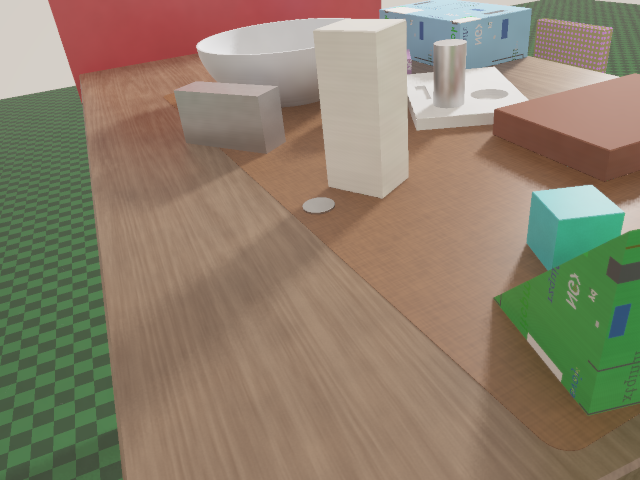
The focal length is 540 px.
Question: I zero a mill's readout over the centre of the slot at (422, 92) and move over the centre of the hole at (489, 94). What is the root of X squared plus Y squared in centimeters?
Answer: 7 centimetres

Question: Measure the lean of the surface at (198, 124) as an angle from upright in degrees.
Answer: 0°

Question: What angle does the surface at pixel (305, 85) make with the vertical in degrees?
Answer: 37°

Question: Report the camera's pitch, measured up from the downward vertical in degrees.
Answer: 59°

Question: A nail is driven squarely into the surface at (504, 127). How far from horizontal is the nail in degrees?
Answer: 0°

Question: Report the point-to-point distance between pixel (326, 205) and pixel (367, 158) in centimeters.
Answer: 4 centimetres

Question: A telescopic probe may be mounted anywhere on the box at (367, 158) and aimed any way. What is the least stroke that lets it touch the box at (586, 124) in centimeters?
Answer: 11 centimetres

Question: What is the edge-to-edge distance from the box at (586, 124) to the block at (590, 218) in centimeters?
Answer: 8 centimetres

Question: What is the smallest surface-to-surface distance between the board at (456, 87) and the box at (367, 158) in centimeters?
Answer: 10 centimetres

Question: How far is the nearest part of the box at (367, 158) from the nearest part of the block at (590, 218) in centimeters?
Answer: 11 centimetres

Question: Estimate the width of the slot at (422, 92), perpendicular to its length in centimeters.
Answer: 1 centimetre

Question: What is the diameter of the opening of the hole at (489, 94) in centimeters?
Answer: 4 centimetres

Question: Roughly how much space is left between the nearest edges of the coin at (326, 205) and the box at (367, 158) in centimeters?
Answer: 2 centimetres

